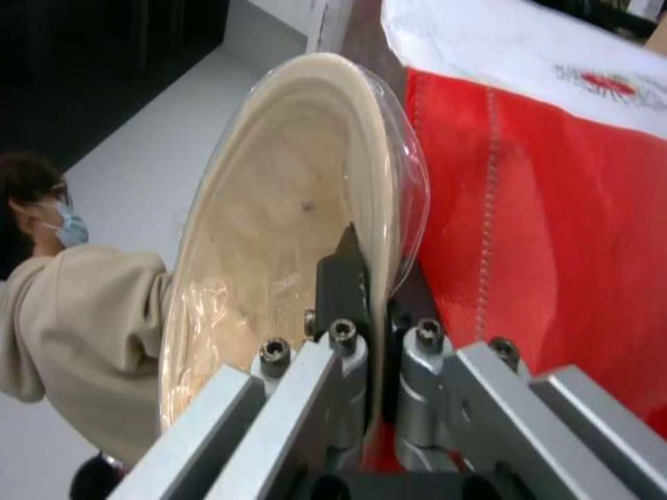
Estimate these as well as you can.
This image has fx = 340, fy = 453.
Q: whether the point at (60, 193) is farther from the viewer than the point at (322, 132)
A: yep
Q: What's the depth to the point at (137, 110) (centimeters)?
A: 433.2
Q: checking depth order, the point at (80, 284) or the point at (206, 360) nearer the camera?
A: point at (206, 360)
